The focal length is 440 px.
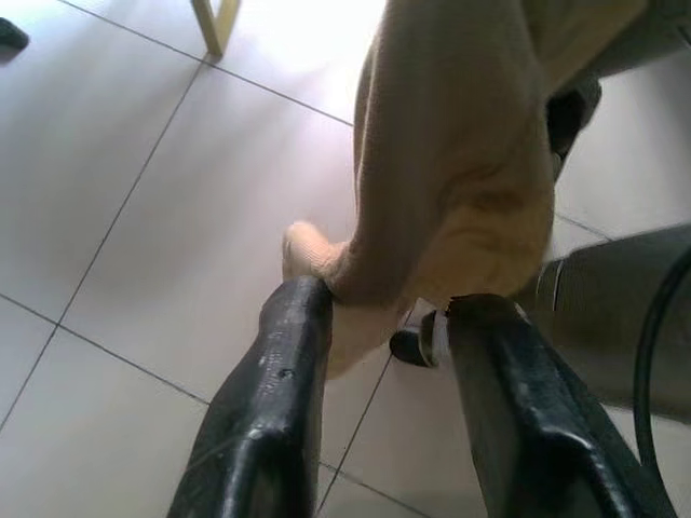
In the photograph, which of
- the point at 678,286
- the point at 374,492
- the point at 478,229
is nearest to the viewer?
the point at 478,229

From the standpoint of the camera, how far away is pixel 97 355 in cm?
73.4

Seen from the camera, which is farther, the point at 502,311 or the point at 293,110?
the point at 293,110

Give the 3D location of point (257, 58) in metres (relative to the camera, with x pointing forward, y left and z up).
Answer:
(0.793, 0.166, 0.371)

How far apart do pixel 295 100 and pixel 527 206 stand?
742mm

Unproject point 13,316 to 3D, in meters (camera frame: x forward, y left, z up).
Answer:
(0.757, 0.593, -0.104)

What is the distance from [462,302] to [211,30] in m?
0.849

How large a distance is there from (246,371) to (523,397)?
0.041 meters

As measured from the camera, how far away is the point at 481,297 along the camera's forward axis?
0.085 meters

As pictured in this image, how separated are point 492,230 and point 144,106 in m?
0.860

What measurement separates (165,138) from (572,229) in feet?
2.568

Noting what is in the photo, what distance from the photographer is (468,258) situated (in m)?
0.118

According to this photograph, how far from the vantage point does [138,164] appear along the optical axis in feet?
2.601

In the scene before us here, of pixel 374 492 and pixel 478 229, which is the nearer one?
pixel 478 229

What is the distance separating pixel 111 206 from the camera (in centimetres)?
78.5

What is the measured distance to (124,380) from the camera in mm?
725

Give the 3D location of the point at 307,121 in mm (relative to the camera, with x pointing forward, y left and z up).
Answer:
(775, 72, 247)

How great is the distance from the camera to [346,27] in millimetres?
797

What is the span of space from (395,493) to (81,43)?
1.012 meters

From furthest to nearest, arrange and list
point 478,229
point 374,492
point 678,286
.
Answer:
point 374,492, point 678,286, point 478,229

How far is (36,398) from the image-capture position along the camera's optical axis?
0.732 meters

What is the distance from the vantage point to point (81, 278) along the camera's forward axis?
2.494ft

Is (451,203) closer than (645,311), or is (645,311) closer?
(451,203)
